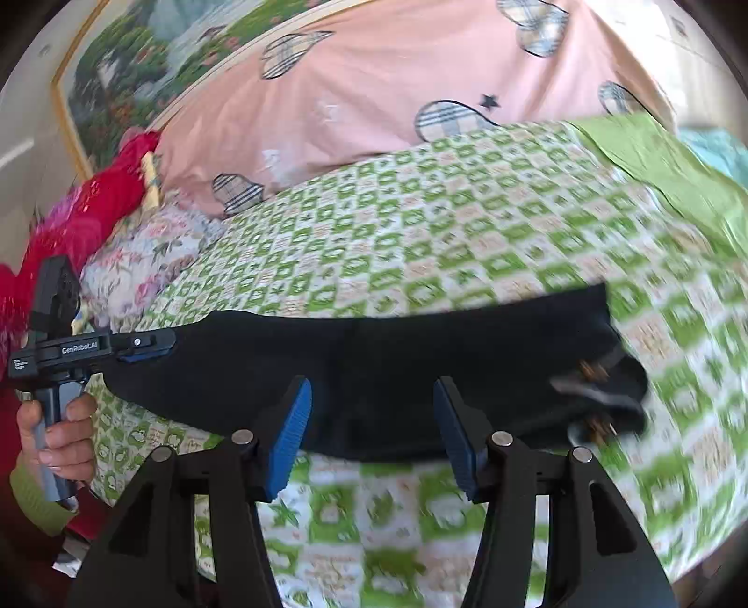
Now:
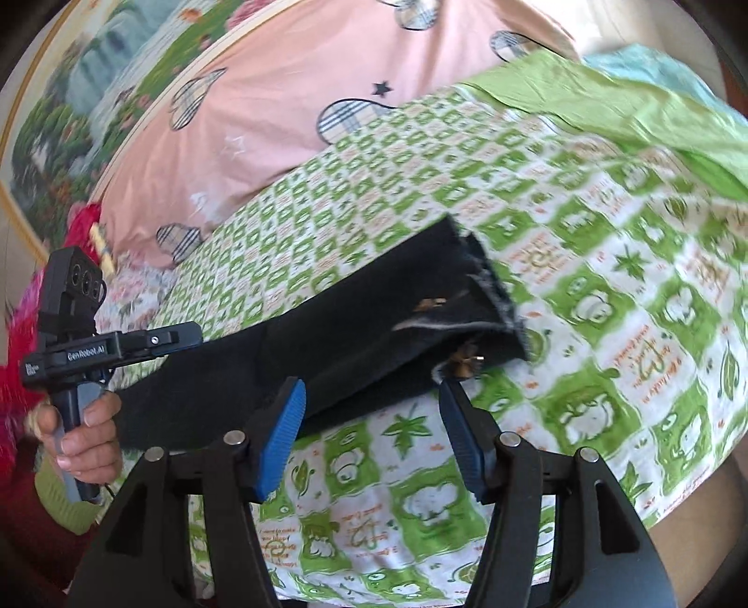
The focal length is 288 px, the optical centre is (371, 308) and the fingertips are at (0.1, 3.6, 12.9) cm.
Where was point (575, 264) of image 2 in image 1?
[678, 357]
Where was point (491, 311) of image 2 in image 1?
[639, 393]
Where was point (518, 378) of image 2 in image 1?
[627, 449]
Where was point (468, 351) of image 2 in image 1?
[606, 420]
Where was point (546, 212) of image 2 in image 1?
[661, 298]
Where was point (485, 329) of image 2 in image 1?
[627, 405]
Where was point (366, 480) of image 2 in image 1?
[471, 527]
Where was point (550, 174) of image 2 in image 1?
[659, 255]
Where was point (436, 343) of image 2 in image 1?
[588, 409]
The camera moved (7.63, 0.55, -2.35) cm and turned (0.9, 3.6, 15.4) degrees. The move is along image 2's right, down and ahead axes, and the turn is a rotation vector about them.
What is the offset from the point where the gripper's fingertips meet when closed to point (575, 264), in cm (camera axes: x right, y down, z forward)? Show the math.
Same point in image 1: (678, 357)
Lens distortion: too large to triangulate
Depth ≈ 13.9 cm
Right of the camera ≈ 12.2 cm
Down from the camera ≈ -2.6 cm
From the fingertips = (right, down, depth) - fingertips = (12.2, -2.6, 13.9) - (0.1, 3.6, 12.9) = (12.1, -6.2, 1.0) cm
Would closing now pinch that exact spot? no
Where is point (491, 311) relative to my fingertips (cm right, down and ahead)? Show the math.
Same point in image 1: (639, 393)
Lens distortion: too large to triangulate
Depth ≈ 12.0 cm
Right of the camera ≈ 5.3 cm
Down from the camera ≈ 0.1 cm
From the fingertips = (right, down, depth) - fingertips = (5.3, 0.1, 12.0) - (0.1, 3.6, 12.9) = (5.2, -3.5, -0.9) cm
Would closing now pinch that exact spot? no
